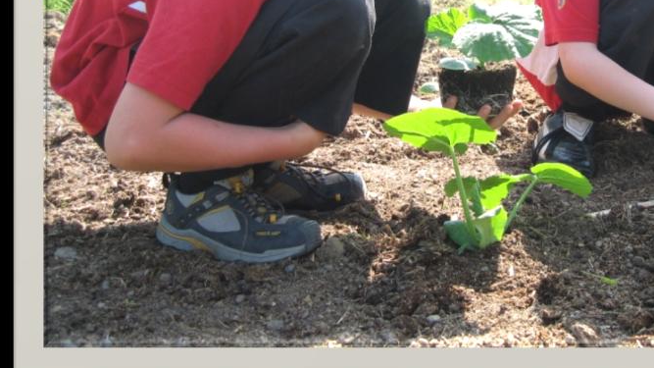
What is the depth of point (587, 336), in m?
1.854
